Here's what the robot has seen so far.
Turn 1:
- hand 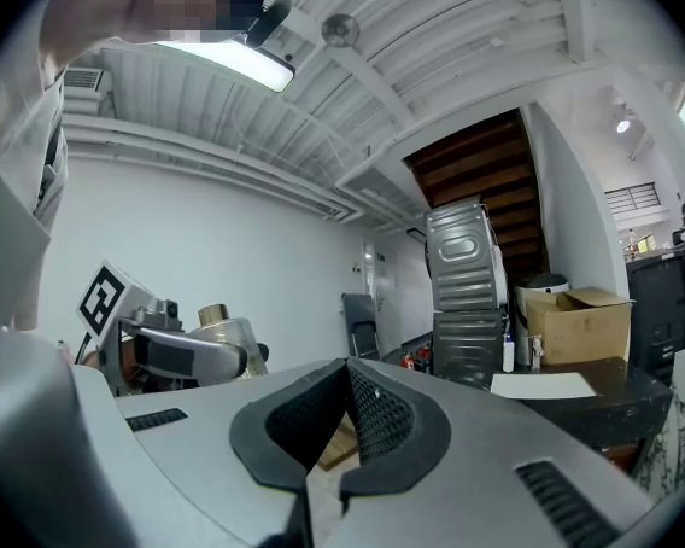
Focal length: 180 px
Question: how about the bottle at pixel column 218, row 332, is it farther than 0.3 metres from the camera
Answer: no

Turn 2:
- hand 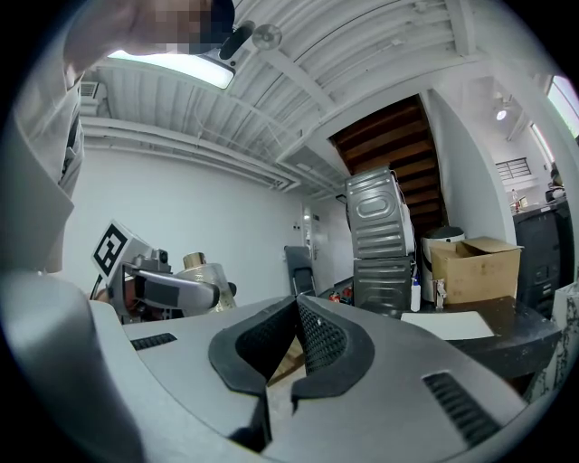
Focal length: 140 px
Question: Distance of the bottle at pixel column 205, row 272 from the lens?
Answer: 0.13 metres

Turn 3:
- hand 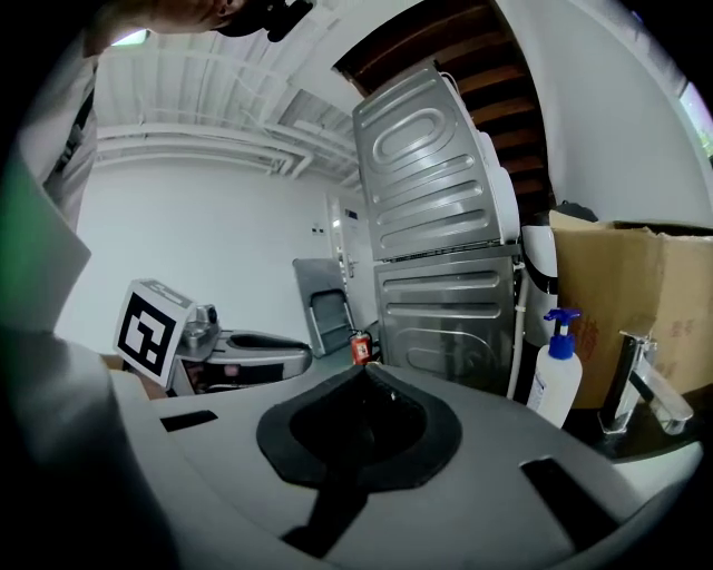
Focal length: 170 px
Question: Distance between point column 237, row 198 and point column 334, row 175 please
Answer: 1.47 metres

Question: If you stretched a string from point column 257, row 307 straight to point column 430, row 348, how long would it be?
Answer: 1.59 metres

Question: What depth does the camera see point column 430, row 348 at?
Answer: 0.56 metres

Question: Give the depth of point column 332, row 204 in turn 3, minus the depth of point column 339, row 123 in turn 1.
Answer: 0.86 metres

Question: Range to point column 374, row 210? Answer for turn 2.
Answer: 1.10 metres

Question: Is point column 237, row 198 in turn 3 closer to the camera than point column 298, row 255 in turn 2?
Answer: yes

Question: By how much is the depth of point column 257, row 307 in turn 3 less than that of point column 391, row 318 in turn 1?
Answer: 1.66 metres

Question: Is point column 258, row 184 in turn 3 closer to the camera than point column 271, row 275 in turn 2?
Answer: yes

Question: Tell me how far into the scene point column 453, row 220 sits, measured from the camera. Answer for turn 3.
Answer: 0.46 metres

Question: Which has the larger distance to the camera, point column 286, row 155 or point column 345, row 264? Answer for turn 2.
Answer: point column 345, row 264

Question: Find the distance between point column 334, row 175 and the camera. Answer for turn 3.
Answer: 2.30 metres

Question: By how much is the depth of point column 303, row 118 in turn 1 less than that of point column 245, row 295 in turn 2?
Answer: 0.41 metres

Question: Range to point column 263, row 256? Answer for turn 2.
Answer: 2.10 metres

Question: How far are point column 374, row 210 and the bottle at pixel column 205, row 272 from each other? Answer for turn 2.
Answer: 1.28 metres

